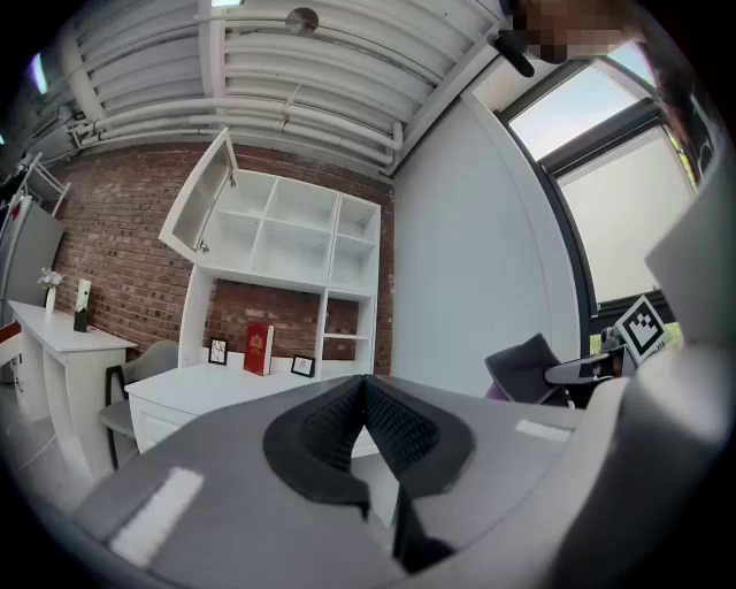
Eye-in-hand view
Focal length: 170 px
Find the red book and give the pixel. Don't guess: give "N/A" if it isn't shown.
column 259, row 349
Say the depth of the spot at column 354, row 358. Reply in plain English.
It's 122.4 cm away.
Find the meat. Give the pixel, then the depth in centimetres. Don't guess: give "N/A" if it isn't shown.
N/A
